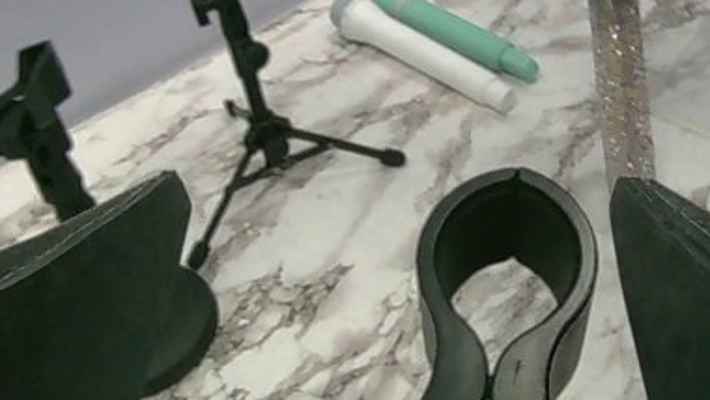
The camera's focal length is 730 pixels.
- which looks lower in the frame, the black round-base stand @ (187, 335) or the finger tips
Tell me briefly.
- In the frame, the black round-base stand @ (187, 335) appears lower than the finger tips.
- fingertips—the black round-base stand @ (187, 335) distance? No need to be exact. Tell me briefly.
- About 43 centimeters from the black round-base stand @ (187, 335).
